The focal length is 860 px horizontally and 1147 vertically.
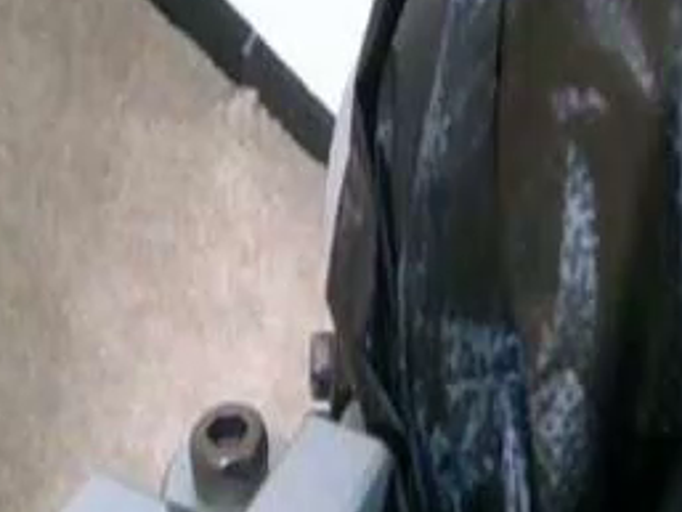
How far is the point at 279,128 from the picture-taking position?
80.7cm

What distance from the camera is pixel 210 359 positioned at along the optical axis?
28.45 inches

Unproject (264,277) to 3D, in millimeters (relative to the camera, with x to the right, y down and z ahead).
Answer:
(-67, 14, 779)

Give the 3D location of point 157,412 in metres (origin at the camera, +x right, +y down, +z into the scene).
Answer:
(-0.139, 0.090, 0.675)

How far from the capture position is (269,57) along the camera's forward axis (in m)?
0.730

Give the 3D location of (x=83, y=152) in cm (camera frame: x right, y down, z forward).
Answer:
(-18.5, -5.7, 62.9)

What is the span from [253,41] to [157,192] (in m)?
0.123

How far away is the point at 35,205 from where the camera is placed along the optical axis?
59.7 centimetres

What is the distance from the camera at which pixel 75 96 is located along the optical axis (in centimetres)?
62.7

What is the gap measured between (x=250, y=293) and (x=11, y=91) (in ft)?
0.833

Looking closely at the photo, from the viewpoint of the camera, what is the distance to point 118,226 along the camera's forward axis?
2.142 feet

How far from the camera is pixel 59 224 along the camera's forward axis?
2.009ft

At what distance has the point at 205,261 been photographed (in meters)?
0.722

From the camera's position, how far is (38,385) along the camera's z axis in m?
0.593
